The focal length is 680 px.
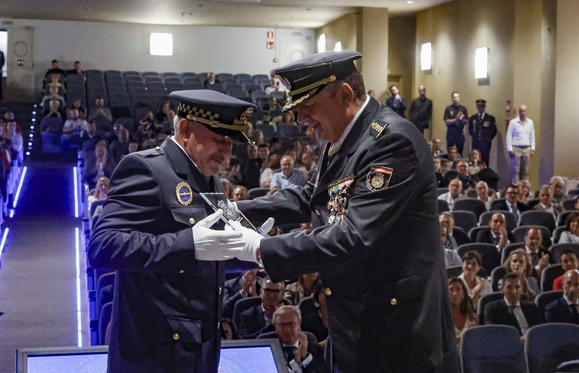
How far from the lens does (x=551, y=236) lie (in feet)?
24.9

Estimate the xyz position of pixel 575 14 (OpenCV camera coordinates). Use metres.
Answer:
(4.64, -2.79, 11.05)

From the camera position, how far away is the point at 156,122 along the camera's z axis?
37.9 ft

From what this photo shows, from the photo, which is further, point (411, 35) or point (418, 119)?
point (411, 35)

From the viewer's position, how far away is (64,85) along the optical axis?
49.1ft

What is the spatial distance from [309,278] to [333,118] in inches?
133

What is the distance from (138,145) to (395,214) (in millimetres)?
7736

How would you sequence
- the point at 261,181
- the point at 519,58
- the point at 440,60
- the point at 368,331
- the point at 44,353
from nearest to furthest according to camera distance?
the point at 368,331, the point at 44,353, the point at 261,181, the point at 519,58, the point at 440,60

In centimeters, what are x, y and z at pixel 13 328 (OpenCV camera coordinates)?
(-216, 111, 534)

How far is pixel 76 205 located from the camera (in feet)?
30.1

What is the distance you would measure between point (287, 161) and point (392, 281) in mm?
6057

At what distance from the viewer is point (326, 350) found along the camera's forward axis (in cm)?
410

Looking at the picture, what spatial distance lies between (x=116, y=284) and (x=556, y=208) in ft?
24.1

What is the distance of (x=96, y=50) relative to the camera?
61.3 ft

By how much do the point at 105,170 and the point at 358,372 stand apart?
698 cm

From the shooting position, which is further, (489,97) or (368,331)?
(489,97)

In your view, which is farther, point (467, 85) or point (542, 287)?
point (467, 85)

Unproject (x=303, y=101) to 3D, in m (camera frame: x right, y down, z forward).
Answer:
(0.04, -0.25, 1.97)

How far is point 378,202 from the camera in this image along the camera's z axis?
184 cm

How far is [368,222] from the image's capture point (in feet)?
6.00

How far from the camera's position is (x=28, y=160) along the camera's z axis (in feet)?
37.9

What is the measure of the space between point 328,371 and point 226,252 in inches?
111

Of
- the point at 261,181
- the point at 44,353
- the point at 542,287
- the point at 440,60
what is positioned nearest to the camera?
the point at 44,353
